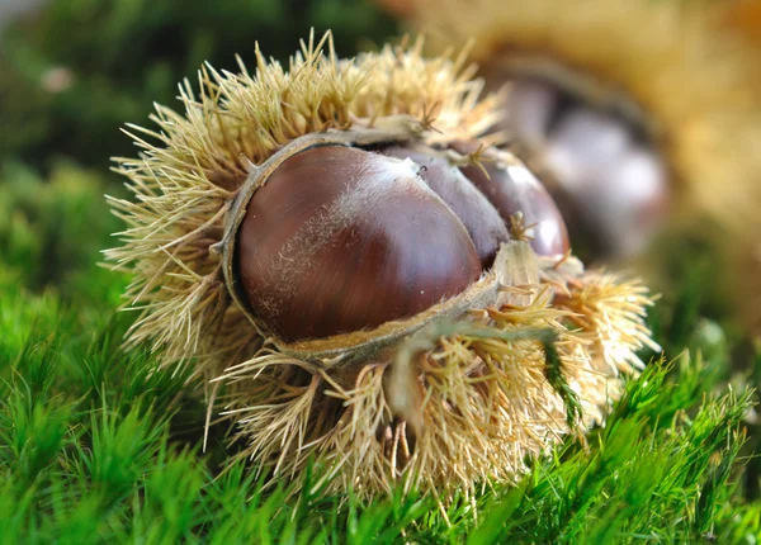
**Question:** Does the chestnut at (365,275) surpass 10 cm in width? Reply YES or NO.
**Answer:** NO

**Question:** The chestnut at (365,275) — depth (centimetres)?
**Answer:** 12.9 cm

